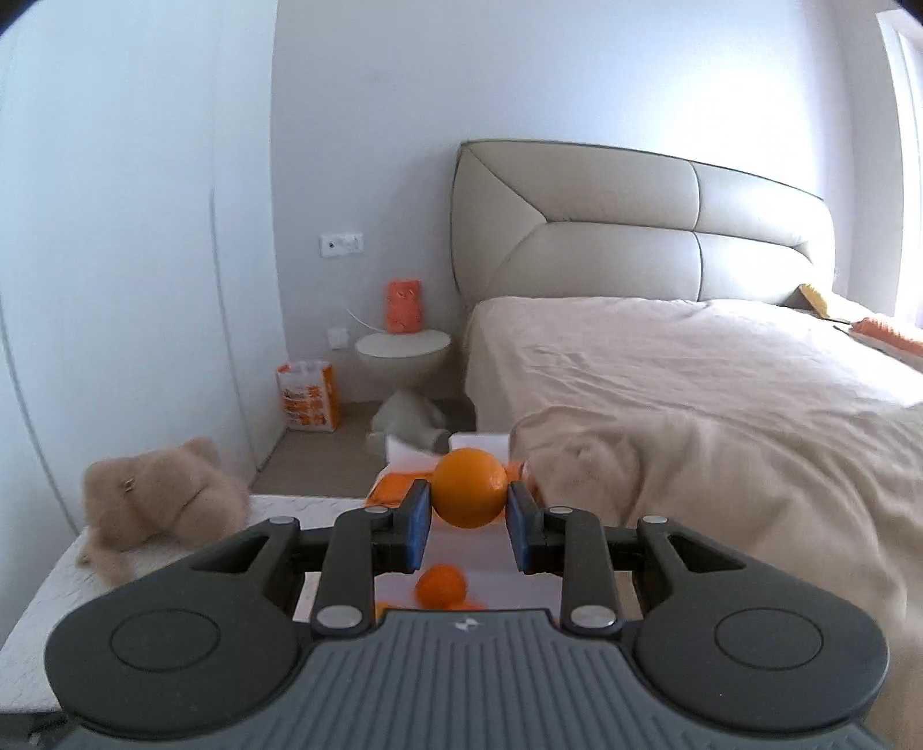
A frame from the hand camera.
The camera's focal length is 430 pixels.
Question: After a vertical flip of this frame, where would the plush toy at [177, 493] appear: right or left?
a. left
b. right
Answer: a. left

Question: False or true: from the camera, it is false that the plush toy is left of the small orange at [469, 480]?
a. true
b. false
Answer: b. false

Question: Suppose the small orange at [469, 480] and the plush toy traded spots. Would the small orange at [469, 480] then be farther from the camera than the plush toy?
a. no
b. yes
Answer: b. yes

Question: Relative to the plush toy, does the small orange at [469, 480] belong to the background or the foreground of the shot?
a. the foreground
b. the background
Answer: a. the foreground

